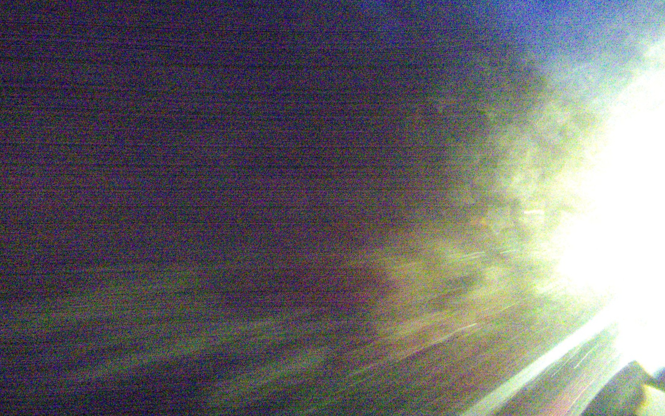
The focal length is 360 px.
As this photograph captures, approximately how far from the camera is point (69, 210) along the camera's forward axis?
4.15 m

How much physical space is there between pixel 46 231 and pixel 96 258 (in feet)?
2.36

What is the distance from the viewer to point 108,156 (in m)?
5.30

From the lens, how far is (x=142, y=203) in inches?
188

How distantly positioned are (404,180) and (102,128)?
637 cm

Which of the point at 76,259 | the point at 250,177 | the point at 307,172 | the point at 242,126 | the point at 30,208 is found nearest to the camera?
the point at 76,259

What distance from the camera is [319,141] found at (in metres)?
8.44

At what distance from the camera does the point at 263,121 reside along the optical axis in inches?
392

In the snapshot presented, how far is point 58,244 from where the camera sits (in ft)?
11.8

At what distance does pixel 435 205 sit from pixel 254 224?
4.57 metres

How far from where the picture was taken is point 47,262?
340 cm

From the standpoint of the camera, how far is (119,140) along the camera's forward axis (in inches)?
242

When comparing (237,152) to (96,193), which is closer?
(96,193)

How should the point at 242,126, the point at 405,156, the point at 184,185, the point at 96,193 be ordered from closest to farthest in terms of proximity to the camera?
the point at 96,193
the point at 184,185
the point at 242,126
the point at 405,156

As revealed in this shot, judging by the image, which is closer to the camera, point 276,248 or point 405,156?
point 276,248

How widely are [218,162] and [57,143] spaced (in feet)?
7.63

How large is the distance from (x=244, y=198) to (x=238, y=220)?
2.73 feet

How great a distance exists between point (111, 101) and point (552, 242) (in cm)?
1090

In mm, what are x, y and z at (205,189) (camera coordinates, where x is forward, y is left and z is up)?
(5758, 2024, 287)

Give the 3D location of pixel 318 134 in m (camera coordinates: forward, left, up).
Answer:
(9.14, 0.36, 1.79)

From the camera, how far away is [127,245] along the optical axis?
389cm

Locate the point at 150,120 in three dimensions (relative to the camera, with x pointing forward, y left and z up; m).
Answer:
(7.27, 3.68, 1.70)

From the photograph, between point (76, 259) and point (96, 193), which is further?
point (96, 193)
